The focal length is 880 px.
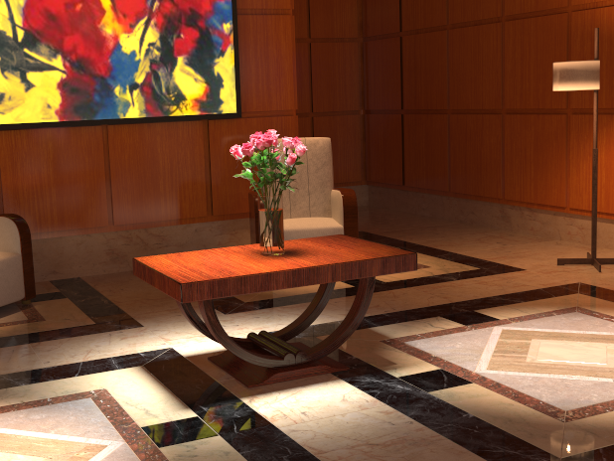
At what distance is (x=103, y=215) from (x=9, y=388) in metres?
2.68

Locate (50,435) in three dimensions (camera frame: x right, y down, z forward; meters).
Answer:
(-1.01, 0.81, 3.42)

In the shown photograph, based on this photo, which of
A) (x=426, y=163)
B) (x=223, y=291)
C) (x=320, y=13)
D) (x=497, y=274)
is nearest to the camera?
(x=223, y=291)

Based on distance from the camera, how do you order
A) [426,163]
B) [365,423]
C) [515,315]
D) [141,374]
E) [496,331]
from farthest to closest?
[426,163]
[515,315]
[496,331]
[141,374]
[365,423]

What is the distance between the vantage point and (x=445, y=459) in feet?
10.2

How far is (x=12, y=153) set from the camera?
6.19 metres

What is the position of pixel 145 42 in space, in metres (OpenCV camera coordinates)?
(-1.20, -1.39, 6.46)

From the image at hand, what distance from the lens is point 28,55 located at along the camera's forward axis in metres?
6.09

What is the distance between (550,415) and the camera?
3.51 m

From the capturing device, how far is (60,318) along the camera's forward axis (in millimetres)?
5300

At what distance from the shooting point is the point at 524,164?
7.69 metres

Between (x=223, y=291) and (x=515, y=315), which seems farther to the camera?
(x=515, y=315)

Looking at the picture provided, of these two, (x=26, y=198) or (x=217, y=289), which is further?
(x=26, y=198)

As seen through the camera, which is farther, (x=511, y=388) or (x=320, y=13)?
(x=320, y=13)

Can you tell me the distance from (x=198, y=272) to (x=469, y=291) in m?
2.40

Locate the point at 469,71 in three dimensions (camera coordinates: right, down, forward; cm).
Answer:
(150, -148, 823)

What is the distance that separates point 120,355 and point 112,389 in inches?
21.7

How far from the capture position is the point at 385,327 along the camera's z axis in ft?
16.0

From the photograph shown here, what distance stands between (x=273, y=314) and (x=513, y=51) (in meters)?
3.74

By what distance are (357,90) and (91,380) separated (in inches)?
253

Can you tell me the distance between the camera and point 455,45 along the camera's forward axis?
8.37 meters

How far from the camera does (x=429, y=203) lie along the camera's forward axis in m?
9.10

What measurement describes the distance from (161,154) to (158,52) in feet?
2.52
